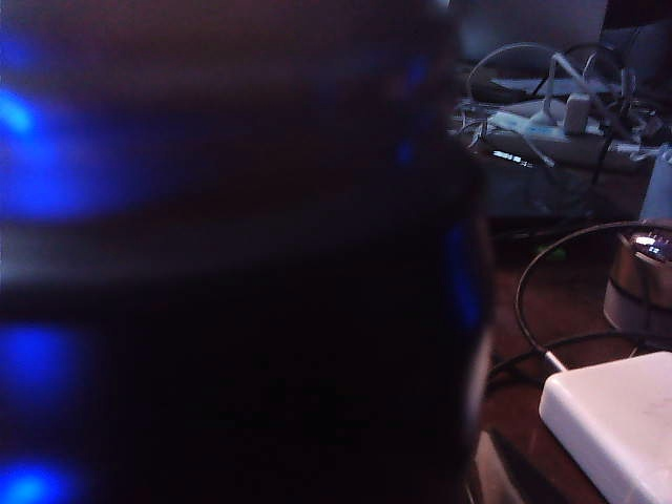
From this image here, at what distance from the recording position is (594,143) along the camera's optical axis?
604 millimetres

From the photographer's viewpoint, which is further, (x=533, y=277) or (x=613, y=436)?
(x=533, y=277)

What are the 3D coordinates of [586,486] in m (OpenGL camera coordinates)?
(0.108, -0.104, -0.211)

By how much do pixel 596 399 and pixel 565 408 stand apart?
15mm

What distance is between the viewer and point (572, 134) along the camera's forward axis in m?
0.626

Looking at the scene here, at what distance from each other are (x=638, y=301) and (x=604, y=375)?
0.082 m

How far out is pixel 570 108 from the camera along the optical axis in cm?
62.1

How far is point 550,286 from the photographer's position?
361 mm

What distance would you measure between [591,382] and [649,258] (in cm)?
9.8

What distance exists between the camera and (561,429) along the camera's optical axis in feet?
0.747

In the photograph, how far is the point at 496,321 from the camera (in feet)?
1.059

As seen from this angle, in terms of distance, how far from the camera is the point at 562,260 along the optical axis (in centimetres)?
39.5

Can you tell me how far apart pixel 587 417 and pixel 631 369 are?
4.5 cm

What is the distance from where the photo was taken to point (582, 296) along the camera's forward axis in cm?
34.8

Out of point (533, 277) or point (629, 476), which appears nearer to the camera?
point (629, 476)

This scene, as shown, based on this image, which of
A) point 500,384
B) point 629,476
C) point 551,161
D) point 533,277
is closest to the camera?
point 629,476

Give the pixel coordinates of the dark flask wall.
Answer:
(232,273)

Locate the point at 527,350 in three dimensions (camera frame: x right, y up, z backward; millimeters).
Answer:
(114, -61, -293)
